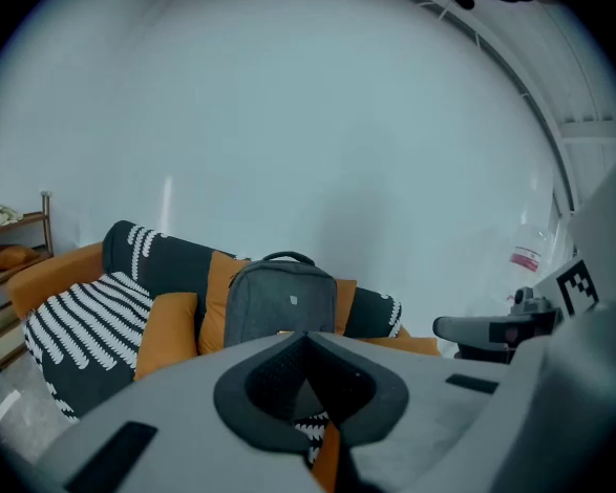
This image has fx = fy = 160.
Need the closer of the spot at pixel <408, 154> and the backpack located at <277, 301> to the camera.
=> backpack located at <277, 301>
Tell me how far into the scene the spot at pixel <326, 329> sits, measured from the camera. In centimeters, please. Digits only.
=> 34.1
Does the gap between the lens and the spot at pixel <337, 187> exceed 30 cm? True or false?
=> True.
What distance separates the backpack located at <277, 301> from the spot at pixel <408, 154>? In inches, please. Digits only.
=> 29.5
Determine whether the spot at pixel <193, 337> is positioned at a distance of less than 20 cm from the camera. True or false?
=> False.
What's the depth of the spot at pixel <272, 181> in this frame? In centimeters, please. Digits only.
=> 57.3
